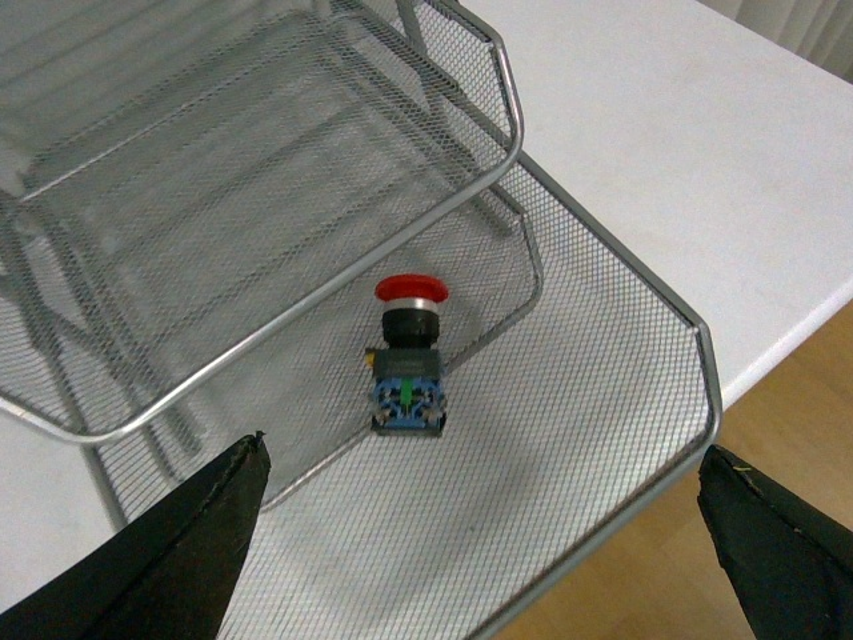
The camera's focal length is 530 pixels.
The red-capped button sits 19 cm from the gripper's fingertips.
